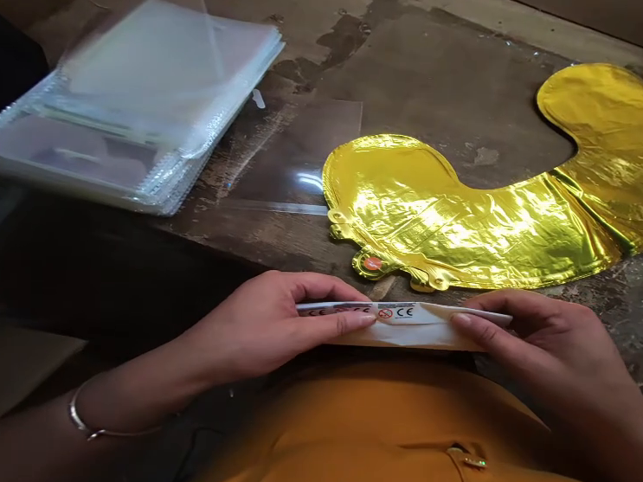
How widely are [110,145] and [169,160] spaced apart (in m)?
0.047

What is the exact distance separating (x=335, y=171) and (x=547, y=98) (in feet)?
0.929

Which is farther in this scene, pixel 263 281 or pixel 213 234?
pixel 213 234

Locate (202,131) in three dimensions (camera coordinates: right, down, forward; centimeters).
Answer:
(-9.5, -11.7, 25.9)

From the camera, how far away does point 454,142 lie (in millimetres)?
299

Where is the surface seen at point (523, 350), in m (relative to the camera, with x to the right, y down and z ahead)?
(0.118, 0.085, 0.137)

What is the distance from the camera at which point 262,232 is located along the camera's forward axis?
0.265m

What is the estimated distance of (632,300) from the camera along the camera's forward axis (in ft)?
0.717

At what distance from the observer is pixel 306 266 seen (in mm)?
250

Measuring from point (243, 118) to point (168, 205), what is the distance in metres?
0.145

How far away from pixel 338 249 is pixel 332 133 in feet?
0.558

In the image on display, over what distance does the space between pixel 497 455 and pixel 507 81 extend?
19.57 inches

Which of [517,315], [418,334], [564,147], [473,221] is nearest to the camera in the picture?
[517,315]

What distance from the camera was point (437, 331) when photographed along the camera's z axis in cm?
18.0

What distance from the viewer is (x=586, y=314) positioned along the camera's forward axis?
13.4cm

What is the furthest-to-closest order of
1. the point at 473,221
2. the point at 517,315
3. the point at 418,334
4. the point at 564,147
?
1. the point at 564,147
2. the point at 473,221
3. the point at 418,334
4. the point at 517,315

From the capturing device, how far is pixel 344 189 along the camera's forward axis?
27.0cm

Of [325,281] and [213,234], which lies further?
[213,234]

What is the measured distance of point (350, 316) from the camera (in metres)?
0.177

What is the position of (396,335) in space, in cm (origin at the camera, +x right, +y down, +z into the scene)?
(5.4, 9.1, 18.5)

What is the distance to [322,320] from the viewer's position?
0.555 ft

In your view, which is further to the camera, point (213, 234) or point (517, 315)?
point (213, 234)

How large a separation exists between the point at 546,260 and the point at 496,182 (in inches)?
4.74
